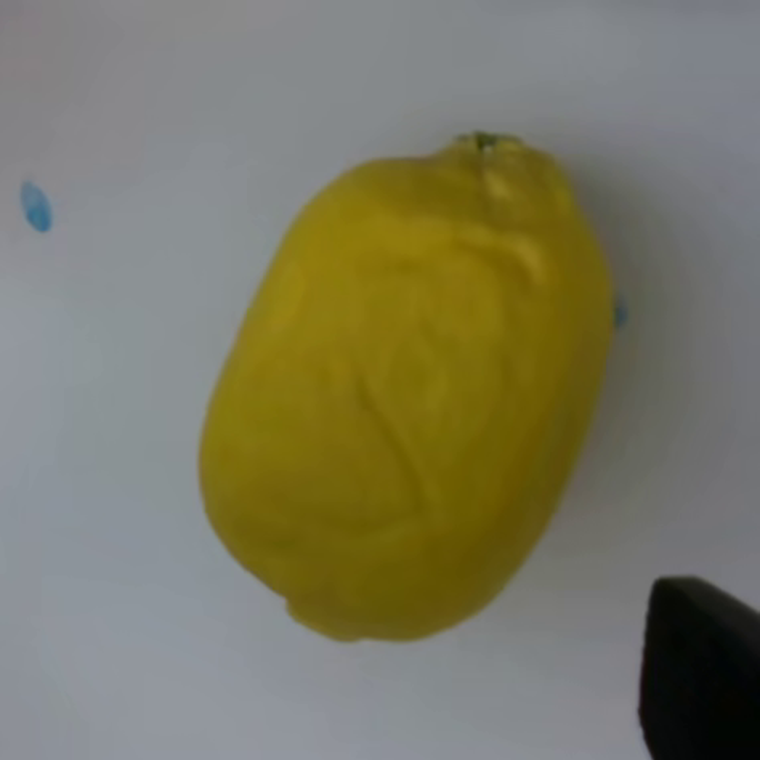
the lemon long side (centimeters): 9
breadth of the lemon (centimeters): 6
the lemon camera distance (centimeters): 15
